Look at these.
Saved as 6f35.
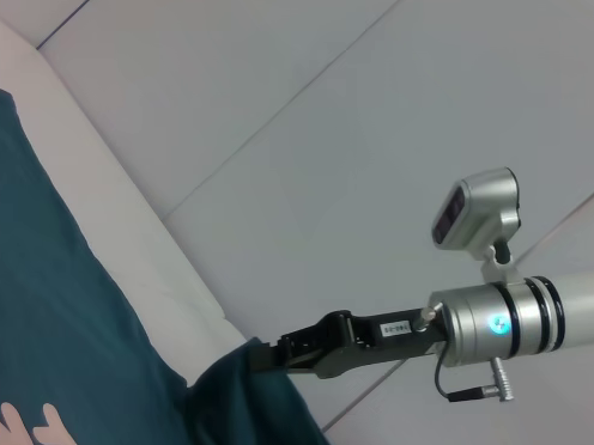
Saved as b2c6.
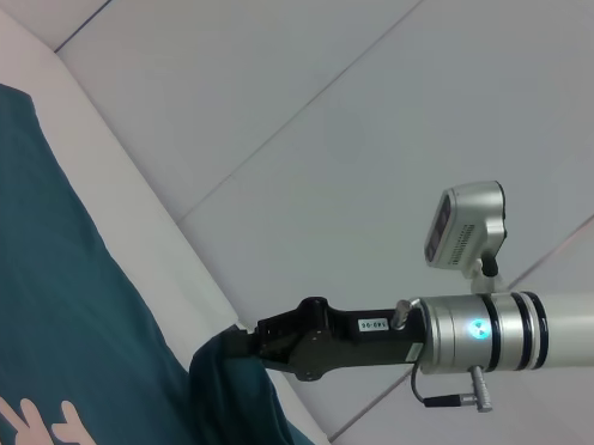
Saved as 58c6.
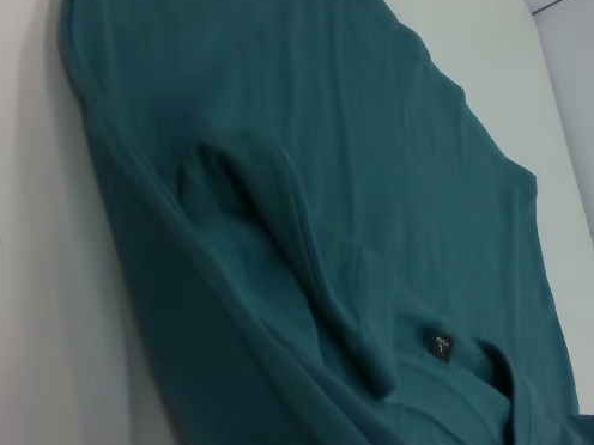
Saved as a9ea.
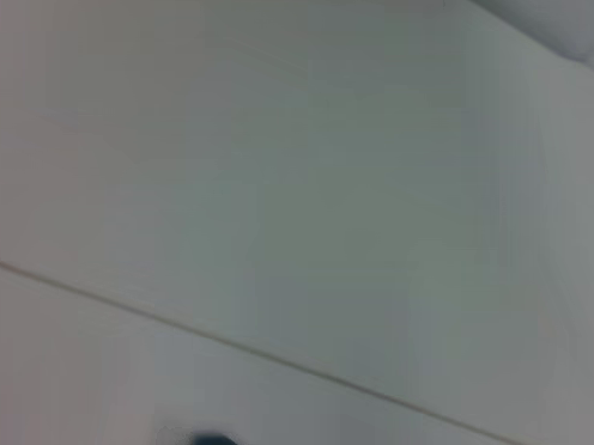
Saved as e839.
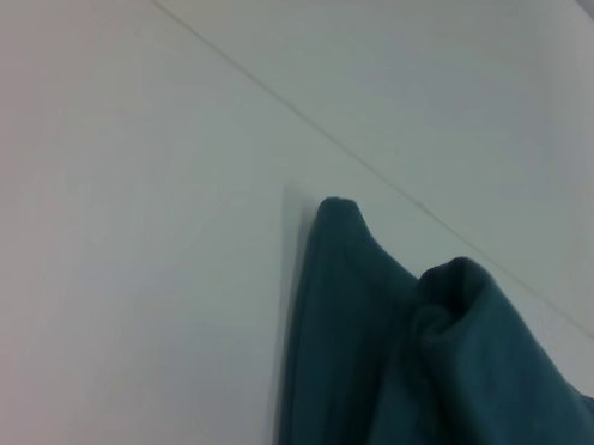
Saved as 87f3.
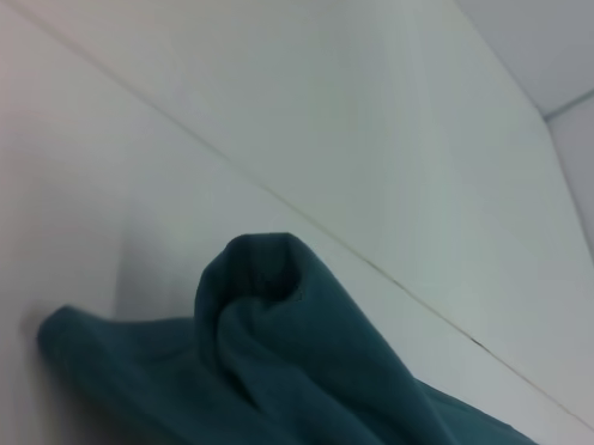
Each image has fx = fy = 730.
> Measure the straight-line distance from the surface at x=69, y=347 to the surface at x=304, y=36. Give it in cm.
approximately 34.6 cm
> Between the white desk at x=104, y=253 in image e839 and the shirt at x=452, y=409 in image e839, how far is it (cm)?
approximately 12.0 cm
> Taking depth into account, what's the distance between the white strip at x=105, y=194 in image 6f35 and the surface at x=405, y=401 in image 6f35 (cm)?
approximately 43.8 cm
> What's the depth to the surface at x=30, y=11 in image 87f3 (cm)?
approximately 30.2 cm
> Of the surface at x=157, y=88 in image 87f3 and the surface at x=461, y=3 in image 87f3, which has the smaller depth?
the surface at x=157, y=88 in image 87f3
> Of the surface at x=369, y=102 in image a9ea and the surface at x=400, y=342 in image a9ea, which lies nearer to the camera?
the surface at x=400, y=342 in image a9ea
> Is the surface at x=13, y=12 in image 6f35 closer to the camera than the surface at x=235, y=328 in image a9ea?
no
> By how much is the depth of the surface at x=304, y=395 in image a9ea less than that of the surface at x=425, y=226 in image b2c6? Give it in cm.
57.9 cm
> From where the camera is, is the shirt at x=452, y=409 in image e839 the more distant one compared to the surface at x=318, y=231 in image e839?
no
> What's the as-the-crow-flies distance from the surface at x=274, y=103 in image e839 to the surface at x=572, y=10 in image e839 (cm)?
approximately 62.6 cm
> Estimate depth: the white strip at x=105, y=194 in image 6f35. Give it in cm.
approximately 88.6 cm
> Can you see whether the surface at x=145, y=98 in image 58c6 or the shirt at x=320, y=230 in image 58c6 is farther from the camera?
the shirt at x=320, y=230 in image 58c6
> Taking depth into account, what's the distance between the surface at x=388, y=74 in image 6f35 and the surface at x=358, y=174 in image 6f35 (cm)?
approximately 13.8 cm
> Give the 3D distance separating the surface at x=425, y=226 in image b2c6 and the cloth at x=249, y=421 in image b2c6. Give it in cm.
approximately 44.8 cm
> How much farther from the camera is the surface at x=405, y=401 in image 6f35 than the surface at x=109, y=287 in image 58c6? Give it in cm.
64.8 cm
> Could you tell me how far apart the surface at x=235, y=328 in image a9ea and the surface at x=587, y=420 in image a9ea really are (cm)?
approximately 24.6 cm
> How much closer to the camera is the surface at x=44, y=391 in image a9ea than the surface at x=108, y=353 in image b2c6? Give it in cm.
25.5 cm
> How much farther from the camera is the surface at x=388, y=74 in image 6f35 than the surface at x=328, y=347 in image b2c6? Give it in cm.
45.0 cm
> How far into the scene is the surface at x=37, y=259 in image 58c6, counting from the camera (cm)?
approximately 20.1 cm
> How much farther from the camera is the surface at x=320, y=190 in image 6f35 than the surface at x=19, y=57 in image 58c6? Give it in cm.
74.7 cm
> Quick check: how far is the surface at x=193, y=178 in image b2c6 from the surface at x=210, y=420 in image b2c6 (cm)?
approximately 55.3 cm
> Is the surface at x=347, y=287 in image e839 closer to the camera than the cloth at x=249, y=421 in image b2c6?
yes
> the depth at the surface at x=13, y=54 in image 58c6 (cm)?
approximately 21.9 cm
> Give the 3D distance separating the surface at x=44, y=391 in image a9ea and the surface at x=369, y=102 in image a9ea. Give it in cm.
approximately 35.1 cm
